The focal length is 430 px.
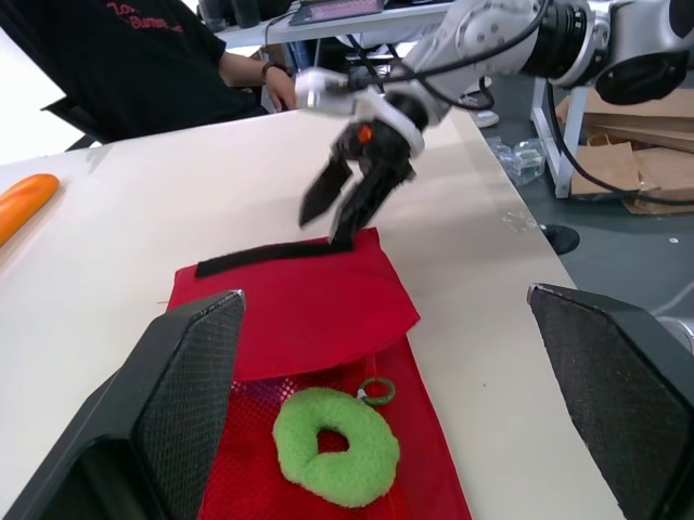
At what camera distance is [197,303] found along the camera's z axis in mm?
86

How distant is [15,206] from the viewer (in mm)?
533

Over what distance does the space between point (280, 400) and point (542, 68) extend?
1.036 ft

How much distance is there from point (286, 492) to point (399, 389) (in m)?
0.090

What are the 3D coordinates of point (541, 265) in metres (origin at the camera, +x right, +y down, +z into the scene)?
(0.158, 0.004, 0.350)

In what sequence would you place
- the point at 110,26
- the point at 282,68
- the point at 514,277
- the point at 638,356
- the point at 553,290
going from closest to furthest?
the point at 638,356
the point at 553,290
the point at 514,277
the point at 110,26
the point at 282,68

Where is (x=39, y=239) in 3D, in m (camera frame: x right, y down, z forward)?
(-0.372, -0.025, 0.506)

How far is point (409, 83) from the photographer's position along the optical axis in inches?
12.66

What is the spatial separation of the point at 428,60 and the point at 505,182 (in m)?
0.176

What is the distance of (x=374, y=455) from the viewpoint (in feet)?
0.734

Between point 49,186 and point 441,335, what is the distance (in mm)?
573

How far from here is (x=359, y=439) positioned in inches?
9.13

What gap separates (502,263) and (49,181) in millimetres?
601

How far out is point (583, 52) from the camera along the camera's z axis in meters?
0.319

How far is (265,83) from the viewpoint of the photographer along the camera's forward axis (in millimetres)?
1090

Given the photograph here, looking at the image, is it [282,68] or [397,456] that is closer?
[397,456]

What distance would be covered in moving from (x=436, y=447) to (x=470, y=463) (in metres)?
0.020

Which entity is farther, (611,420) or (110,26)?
(110,26)

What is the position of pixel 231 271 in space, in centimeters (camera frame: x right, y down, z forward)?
(-8.7, 0.8, 31.4)

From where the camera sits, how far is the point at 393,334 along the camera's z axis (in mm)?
253

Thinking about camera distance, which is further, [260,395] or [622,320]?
[260,395]

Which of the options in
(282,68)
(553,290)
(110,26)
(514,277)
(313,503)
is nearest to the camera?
(553,290)

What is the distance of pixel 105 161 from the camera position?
2.119 ft
